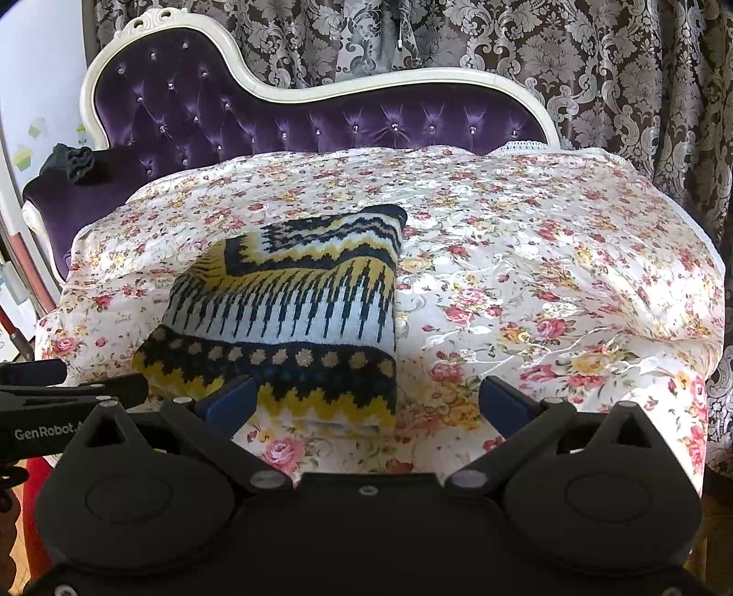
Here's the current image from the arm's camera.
What distance separates the purple tufted backrest at column 321, row 119 from the camera?
74 centimetres
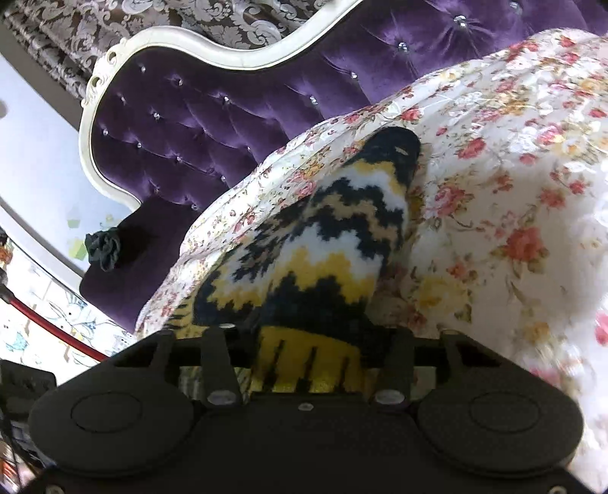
What distance separates the purple tufted headboard at column 198, row 114 from the camera?
52 centimetres
